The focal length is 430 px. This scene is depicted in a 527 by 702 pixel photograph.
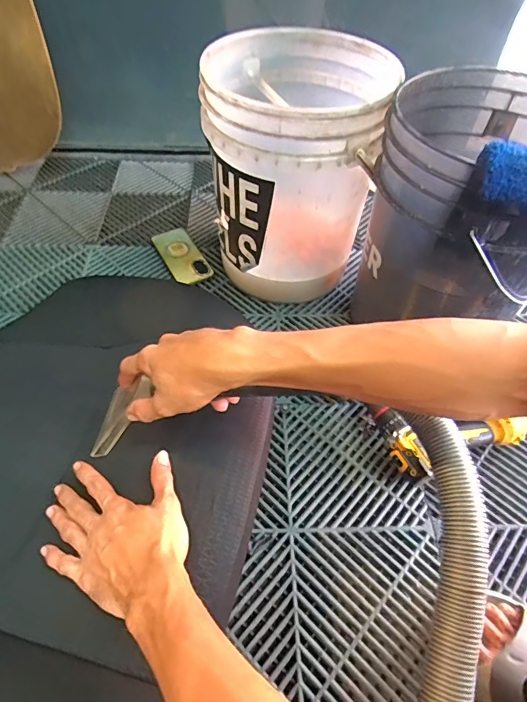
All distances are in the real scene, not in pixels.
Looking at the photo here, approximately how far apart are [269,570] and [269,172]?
543 millimetres

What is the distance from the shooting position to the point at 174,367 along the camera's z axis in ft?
1.241

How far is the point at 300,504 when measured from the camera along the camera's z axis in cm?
61.0

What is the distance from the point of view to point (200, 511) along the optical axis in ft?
1.400

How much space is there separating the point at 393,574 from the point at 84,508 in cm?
39.5

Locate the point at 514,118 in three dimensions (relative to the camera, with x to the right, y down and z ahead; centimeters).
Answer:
(37.8, -35.0, 63.9)

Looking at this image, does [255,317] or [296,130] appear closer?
[296,130]

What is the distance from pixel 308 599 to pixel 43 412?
1.381 feet

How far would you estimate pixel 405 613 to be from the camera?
0.529 meters

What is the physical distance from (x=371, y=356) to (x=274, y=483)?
35.5 cm

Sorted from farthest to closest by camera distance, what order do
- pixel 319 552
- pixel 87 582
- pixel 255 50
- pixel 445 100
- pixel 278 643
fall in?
pixel 255 50, pixel 445 100, pixel 319 552, pixel 278 643, pixel 87 582

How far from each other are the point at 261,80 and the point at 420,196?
0.424m

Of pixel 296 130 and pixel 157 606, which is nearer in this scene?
pixel 157 606

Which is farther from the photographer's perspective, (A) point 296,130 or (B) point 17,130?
(B) point 17,130

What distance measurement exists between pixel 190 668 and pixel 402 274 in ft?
1.711

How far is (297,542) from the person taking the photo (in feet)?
1.895

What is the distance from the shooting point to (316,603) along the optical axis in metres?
0.532

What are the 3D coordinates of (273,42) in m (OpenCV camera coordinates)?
(0.016, -0.501, 0.689)

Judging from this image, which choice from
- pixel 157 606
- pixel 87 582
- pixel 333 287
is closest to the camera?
pixel 157 606

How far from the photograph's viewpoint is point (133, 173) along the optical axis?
108.7 centimetres

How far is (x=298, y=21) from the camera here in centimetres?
121.1

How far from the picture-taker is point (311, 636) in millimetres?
511

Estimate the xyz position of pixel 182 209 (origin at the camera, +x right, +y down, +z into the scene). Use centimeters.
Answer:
(-19.0, -33.3, 99.8)
